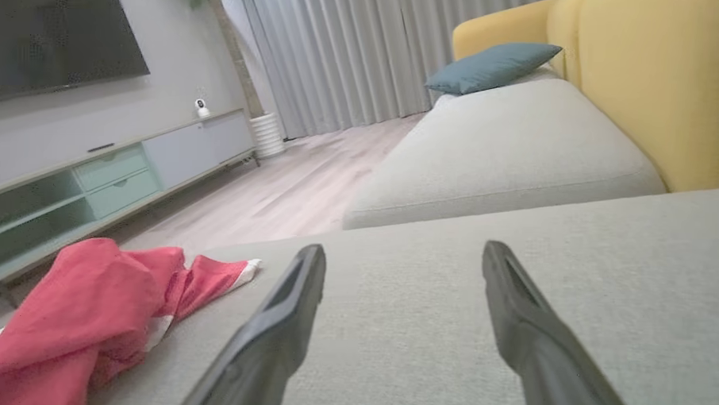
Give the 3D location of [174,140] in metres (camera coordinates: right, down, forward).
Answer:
(-1.190, -0.400, 2.677)

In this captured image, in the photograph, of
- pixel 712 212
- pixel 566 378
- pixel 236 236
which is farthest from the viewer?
pixel 236 236

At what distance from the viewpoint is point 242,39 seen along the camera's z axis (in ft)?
13.05

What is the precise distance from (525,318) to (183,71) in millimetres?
3722

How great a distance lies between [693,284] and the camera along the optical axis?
0.799 feet

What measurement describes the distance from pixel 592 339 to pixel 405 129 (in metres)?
3.10

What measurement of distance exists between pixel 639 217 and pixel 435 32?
11.934ft

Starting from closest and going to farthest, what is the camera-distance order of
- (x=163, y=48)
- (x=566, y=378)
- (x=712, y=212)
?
1. (x=566, y=378)
2. (x=712, y=212)
3. (x=163, y=48)

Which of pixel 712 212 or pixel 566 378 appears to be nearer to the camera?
pixel 566 378

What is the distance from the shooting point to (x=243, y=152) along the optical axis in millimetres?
3290

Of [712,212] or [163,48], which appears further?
[163,48]

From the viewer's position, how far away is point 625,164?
588 millimetres

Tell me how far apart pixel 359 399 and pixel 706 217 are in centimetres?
34.0

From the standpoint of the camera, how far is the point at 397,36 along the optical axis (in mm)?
3733

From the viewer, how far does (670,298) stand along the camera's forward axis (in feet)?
0.78

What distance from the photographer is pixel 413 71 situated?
12.449 feet

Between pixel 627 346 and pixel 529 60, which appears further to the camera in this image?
pixel 529 60

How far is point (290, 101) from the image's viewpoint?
434.6cm

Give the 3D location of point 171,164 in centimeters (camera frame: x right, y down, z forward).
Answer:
(-119.2, -23.7, 263.1)

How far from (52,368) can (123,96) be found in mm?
2988

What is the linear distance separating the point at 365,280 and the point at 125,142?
2.45m

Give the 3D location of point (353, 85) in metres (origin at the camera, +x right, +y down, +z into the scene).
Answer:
(-0.050, -1.182, 4.053)

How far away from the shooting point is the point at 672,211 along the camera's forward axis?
342 millimetres
